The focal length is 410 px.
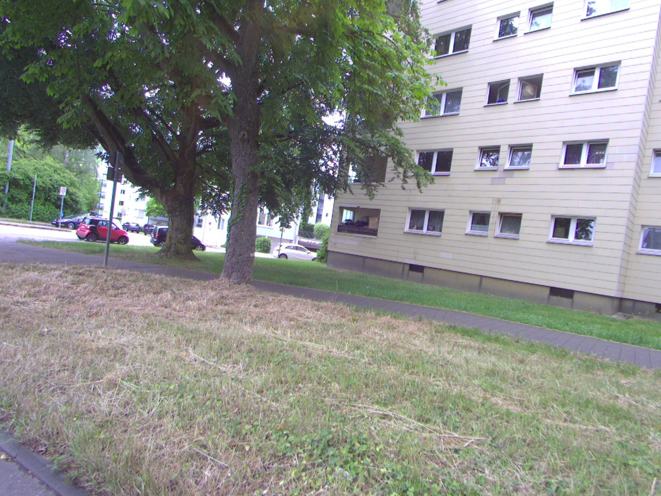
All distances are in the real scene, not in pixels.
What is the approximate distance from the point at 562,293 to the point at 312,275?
30.7ft

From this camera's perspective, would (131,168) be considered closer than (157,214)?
Yes

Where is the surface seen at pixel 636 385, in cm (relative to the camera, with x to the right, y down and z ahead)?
(363, 156, 476)

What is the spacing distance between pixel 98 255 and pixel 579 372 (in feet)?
50.6

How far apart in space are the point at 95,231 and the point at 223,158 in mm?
14523

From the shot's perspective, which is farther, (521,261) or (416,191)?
(416,191)

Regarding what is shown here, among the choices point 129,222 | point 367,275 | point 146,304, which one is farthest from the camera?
point 129,222

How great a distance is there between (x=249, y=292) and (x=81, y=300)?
9.03 ft

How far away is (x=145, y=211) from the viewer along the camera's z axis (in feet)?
219

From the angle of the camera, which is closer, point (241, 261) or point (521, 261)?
point (241, 261)

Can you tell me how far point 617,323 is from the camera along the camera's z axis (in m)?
11.7

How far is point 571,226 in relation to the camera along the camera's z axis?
18294 millimetres

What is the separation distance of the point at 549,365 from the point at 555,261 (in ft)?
36.3

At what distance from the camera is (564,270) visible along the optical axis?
576 inches

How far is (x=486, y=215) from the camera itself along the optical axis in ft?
57.2

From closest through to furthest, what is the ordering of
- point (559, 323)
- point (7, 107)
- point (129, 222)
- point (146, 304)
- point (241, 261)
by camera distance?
point (146, 304) < point (241, 261) < point (559, 323) < point (7, 107) < point (129, 222)

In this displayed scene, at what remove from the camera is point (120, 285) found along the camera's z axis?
7.47 meters

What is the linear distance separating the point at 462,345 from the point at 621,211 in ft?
37.4

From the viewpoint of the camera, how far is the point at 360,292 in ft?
38.9

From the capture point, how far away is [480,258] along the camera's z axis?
1679cm

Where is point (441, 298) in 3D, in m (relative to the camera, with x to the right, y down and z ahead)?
(3.51, 1.54, 12.78)

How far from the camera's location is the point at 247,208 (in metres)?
7.93

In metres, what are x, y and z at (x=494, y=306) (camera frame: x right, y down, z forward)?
(4.95, 1.71, 12.19)
